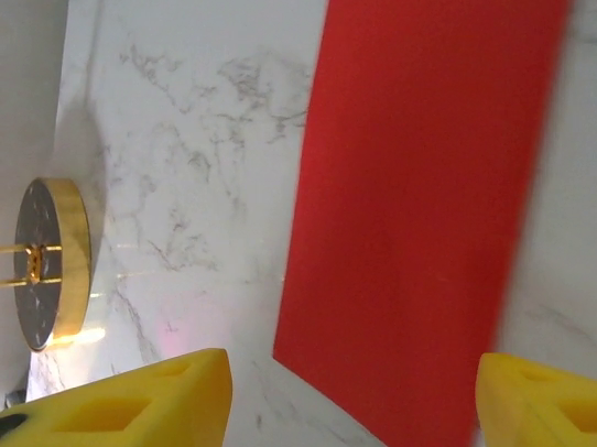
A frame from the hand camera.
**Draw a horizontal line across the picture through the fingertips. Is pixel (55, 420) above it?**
No

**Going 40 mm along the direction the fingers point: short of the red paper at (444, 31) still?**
Yes

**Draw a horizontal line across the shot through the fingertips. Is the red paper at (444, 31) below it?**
No

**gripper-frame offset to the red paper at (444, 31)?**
Right 0.029 m, up 0.065 m, forward 0.085 m

